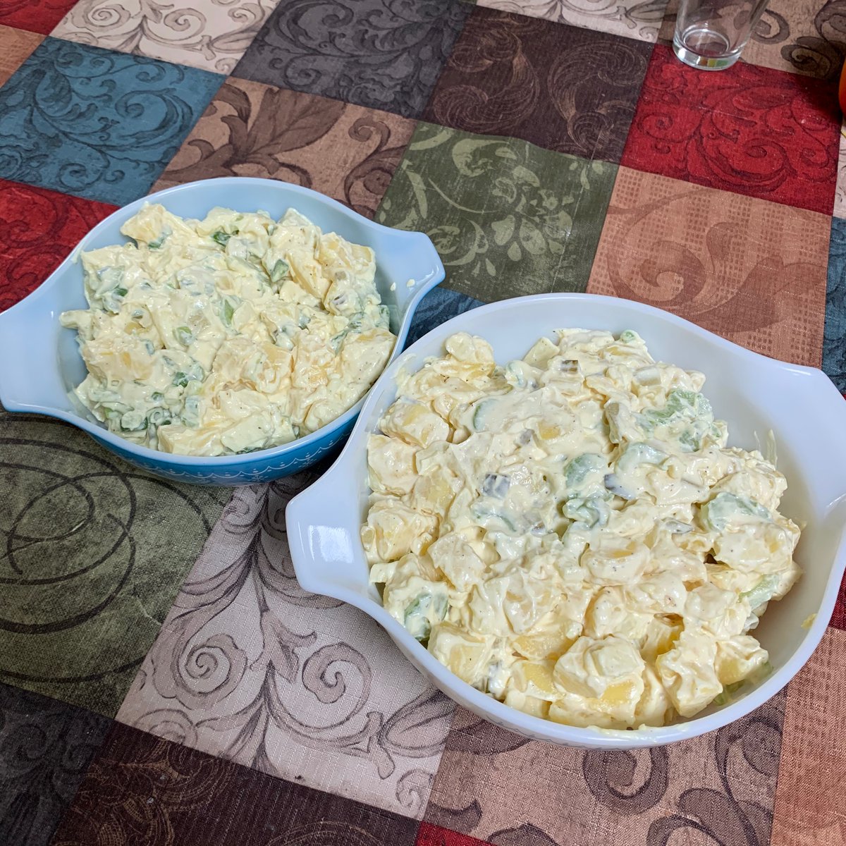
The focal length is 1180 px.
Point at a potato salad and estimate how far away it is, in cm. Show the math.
Location: (574, 529)
Edges: (385, 414), (767, 664)
Span in the image = √((767 - 385)² + (664 - 414)²) = 457 px
Physical span ≈ 24.0 cm
Distance = focal length · physical span / span in the image = 1180 · 24.0 / 457 = 62.0 cm
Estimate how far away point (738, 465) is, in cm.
63.6
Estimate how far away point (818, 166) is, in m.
0.849
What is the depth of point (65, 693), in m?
0.655
